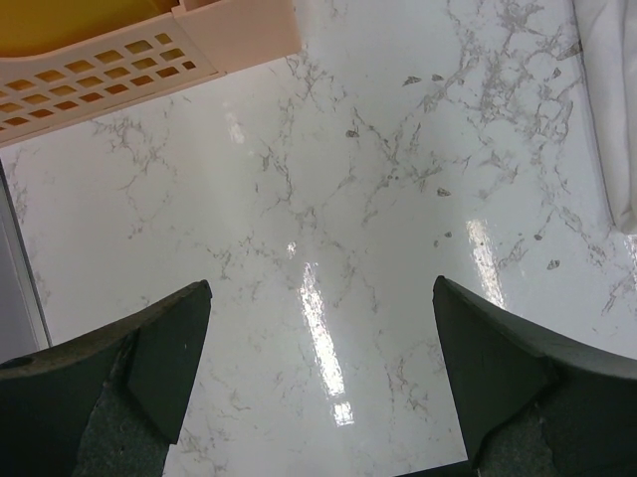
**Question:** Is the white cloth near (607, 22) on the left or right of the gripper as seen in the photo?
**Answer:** I'd say right.

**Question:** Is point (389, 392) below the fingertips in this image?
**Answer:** Yes.

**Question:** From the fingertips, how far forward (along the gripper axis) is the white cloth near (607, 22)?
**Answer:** About 22.7 centimetres.

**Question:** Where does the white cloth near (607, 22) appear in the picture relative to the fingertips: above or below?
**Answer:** The white cloth near (607, 22) appears above the fingertips in the picture.

